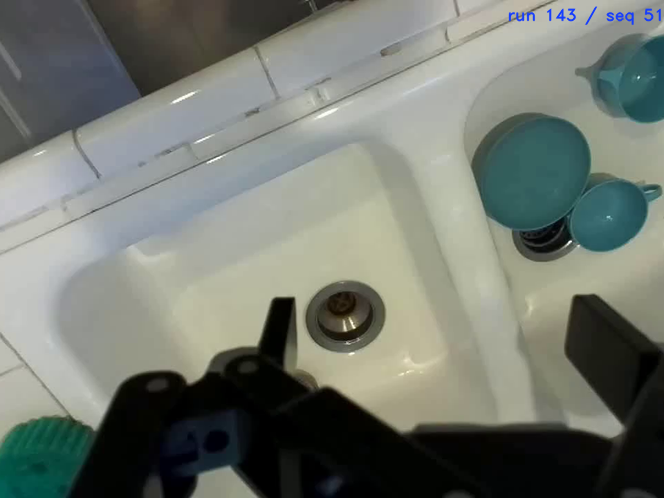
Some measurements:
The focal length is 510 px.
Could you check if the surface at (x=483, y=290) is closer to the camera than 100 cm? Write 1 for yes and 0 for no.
1
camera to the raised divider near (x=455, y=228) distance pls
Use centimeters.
50.6
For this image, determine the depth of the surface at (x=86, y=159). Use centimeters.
41.2
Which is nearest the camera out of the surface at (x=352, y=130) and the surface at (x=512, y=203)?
surface at (x=352, y=130)
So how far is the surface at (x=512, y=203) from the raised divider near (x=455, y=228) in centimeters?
18.9
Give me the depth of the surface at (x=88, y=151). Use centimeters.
41.0
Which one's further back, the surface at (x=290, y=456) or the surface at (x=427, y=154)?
surface at (x=427, y=154)
